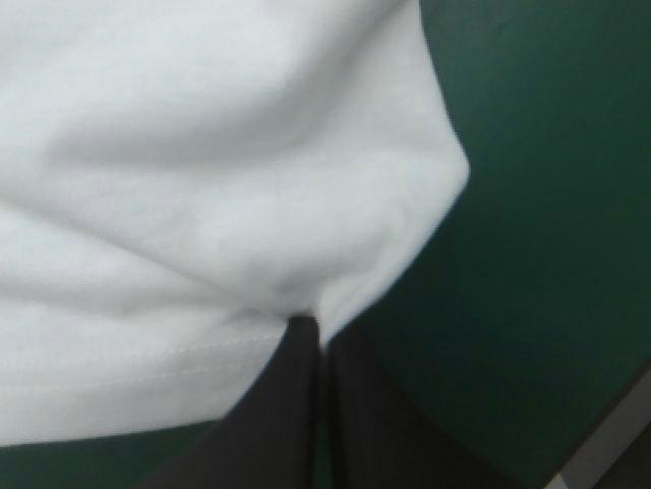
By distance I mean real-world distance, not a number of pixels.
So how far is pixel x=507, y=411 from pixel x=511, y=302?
1.2 inches
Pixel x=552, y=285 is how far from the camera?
4.5 inches
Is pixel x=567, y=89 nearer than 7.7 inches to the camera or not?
yes
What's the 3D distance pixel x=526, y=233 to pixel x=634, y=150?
1.1 inches
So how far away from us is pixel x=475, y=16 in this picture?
3.8 inches
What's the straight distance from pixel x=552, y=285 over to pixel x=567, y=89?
1.7 inches
